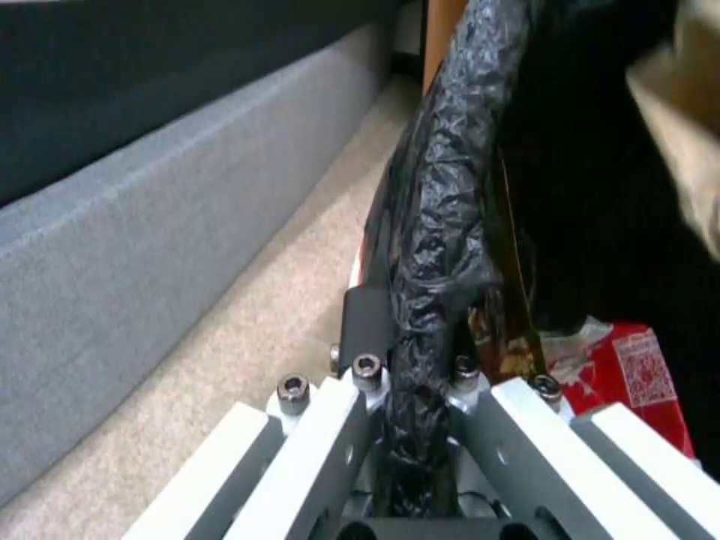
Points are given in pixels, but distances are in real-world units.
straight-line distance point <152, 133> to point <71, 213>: 10 cm
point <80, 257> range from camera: 33 cm
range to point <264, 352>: 44 cm
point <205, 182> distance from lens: 44 cm
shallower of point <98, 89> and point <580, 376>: Point <580, 376>
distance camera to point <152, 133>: 38 cm
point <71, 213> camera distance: 32 cm
